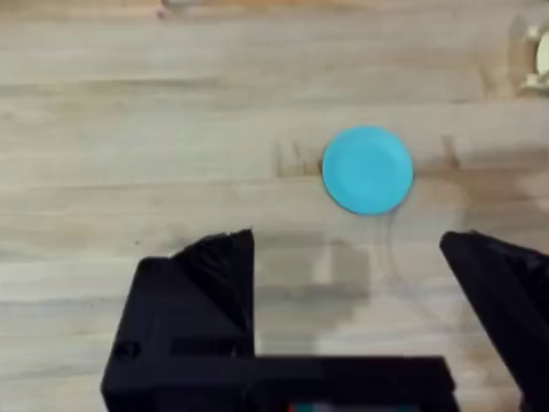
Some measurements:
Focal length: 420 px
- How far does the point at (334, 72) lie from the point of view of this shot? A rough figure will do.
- roughly 56 cm
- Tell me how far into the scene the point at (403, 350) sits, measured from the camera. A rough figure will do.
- roughly 52 cm
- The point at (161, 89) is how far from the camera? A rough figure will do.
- roughly 54 cm
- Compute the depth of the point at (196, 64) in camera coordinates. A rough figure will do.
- roughly 55 cm
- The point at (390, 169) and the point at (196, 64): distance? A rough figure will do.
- roughly 29 cm
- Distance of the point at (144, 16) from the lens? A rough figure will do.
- roughly 55 cm
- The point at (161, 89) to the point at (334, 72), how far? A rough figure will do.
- roughly 23 cm
